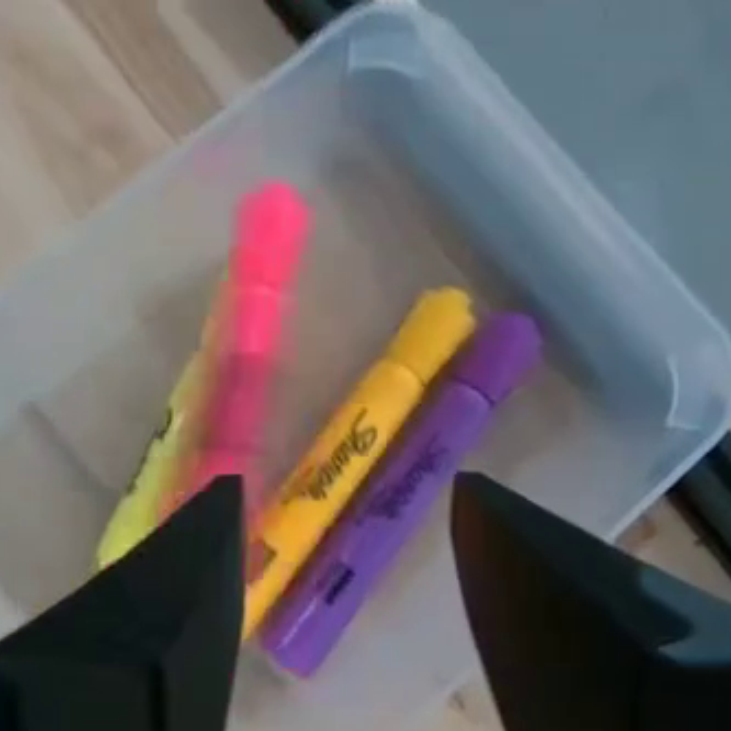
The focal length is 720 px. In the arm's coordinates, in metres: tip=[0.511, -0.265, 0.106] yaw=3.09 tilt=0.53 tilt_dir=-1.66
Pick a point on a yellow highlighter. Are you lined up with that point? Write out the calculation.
Yellow highlighter: at (352, 440)
Spot straight below the gripper: (326, 519)
Error right in the image ≈ 0.007 m
Error up in the image ≈ 0.022 m
Image right, in the arm's axes = (cos(yaw), sin(yaw)) = (cos(3.09), sin(3.09)) = (-0.999, 0.052)
Image up, in the arm's axes = (-sin(yaw), cos(yaw)) = (-0.052, -0.999)
Move = error right · image right + error up · image up = 0.007 · (-0.999, 0.052) + 0.022 · (-0.052, -0.999) = (-0.008, -0.022) m
New position = tip + move = (0.511, -0.265) + (-0.008, -0.022) = (0.503, -0.287) m
Distance to move = √((-0.008)² + (-0.022)²) = 0.023 m
Lined up (within 0.02 m)? 0.023 ≥ 0.02, so no
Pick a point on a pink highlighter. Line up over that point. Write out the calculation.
Pink highlighter: at (235, 361)
Spot straight below the gripper: (326, 519)
Error right in the image ≈ -0.026 m
Error up in the image ≈ 0.044 m
Image right, in the arm's axes = (cos(yaw), sin(yaw)) = (cos(3.09), sin(3.09)) = (-0.999, 0.052)
Image up, in the arm's axes = (-sin(yaw), cos(yaw)) = (-0.052, -0.999)
Move = error right · image right + error up · image up = -0.026 · (-0.999, 0.052) + 0.044 · (-0.052, -0.999) = (0.024, -0.045) m
New position = tip + move = (0.511, -0.265) + (0.024, -0.045) = (0.535, -0.310) m
Distance to move = √(0.024² + (-0.045)²) = 0.051 m
Lined up before moving (within 0.02 m)? 0.051 ≥ 0.02, so no
